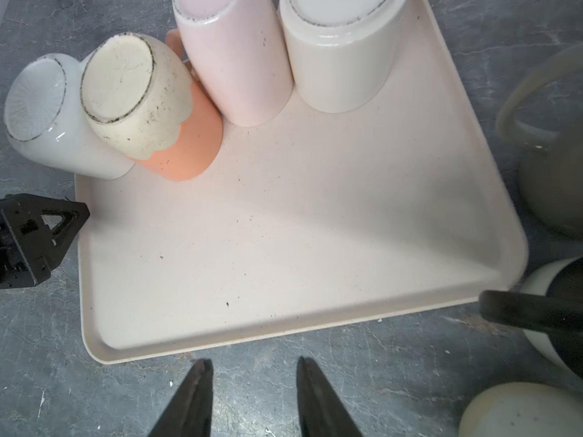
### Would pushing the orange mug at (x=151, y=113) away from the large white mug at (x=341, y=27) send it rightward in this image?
no

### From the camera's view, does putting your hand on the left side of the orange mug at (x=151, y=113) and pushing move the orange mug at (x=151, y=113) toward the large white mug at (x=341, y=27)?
yes

